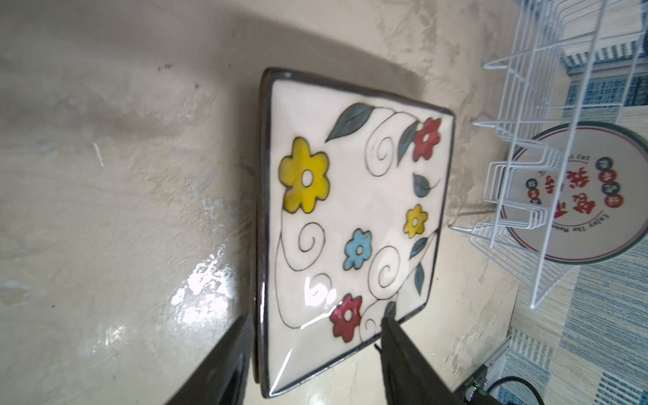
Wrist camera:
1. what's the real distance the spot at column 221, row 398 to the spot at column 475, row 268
About 53.4 cm, straight-line.
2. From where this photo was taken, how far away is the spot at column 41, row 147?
Roughly 10.8 cm.
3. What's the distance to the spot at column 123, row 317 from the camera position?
Close to 14.3 cm.
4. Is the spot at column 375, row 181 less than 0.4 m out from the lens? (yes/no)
Yes
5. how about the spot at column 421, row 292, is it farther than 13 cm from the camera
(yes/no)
Yes
